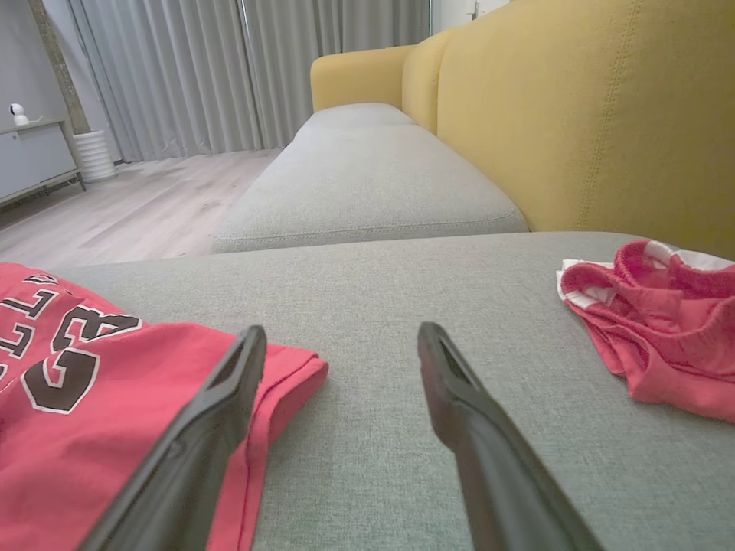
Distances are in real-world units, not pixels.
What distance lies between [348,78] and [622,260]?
2.738 m

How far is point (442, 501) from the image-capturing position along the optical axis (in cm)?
17.1

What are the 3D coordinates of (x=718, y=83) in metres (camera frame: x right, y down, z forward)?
(0.421, -0.231, 0.480)

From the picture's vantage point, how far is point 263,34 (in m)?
3.296

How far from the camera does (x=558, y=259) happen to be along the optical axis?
0.384 metres

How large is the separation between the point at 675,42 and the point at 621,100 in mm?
77

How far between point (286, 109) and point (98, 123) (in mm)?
1766

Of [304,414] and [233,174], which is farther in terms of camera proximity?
[233,174]

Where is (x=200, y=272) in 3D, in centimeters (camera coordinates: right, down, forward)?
(-18.1, -0.4, 39.7)

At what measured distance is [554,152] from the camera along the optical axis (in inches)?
23.96

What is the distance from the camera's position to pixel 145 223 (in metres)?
1.849

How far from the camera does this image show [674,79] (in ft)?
1.577

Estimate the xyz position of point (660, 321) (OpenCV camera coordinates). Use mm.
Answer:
(174, 28, 233)

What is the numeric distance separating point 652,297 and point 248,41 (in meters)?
3.880

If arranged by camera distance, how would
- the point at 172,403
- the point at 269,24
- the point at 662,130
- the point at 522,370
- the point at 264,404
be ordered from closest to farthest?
the point at 264,404, the point at 172,403, the point at 522,370, the point at 662,130, the point at 269,24

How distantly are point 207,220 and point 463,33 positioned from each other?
1325mm

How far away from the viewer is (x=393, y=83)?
2641 mm

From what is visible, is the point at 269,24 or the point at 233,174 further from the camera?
the point at 269,24

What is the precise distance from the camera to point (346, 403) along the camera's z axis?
21.9cm

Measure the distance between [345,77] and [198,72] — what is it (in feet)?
5.395

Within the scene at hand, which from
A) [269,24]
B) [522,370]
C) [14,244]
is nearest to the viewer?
[522,370]

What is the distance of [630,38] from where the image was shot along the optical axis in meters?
0.480

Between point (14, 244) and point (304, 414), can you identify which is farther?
point (14, 244)
